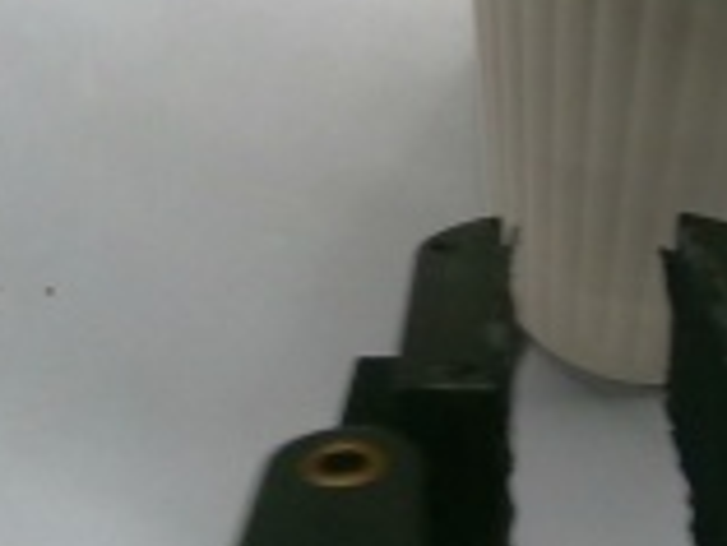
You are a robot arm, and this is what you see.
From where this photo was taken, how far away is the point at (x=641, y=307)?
Around 13.2 centimeters.

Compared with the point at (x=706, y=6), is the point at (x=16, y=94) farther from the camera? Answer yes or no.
Yes.

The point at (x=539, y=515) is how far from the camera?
Around 15.5 centimeters.

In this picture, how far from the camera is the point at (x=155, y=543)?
Around 16.3 centimeters.

